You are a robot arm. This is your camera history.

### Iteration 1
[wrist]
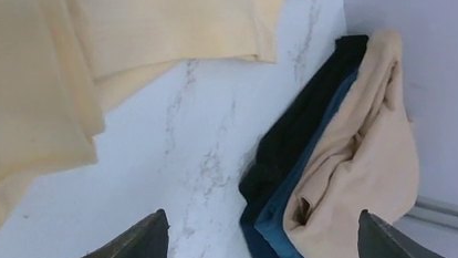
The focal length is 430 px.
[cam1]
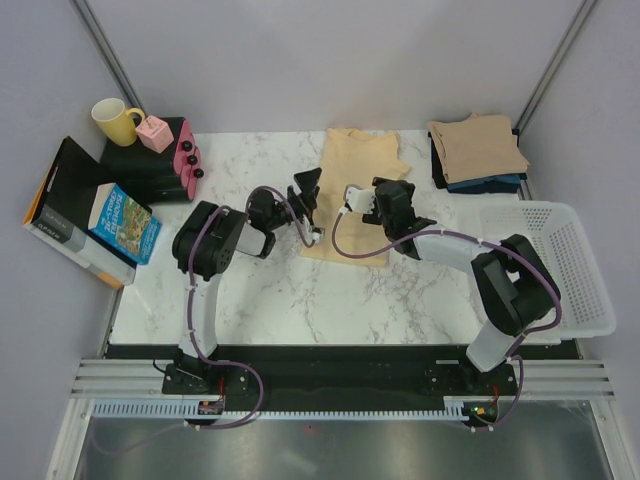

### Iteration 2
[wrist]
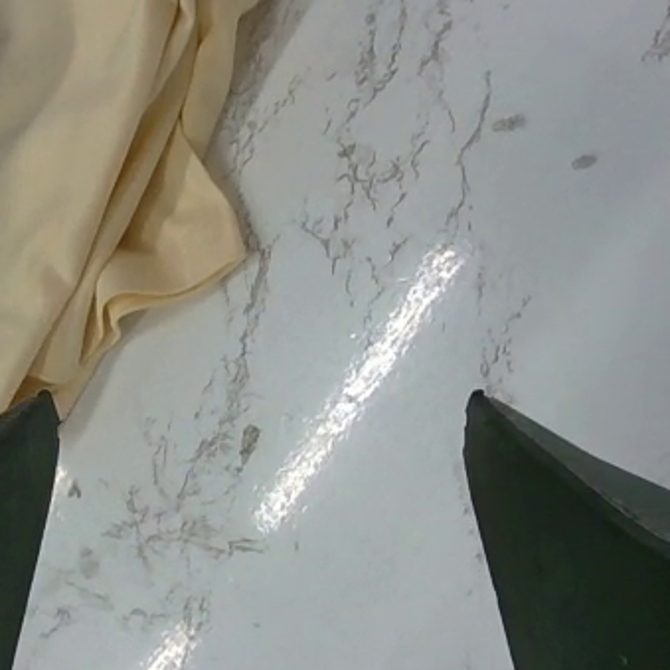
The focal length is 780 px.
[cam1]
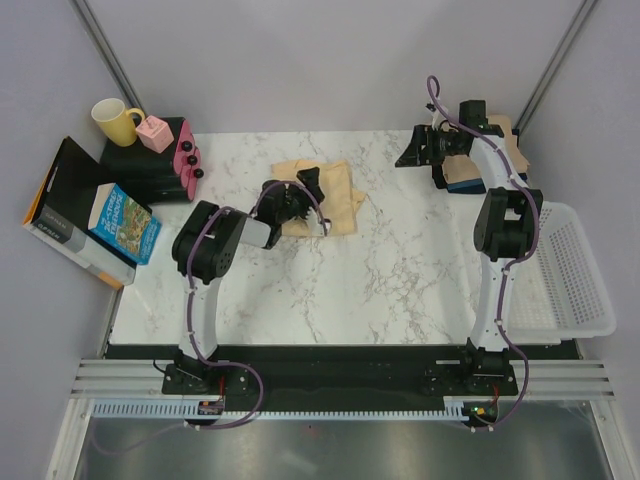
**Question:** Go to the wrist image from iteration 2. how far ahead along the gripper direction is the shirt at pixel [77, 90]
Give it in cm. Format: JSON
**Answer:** {"estimate_cm": 17.5}

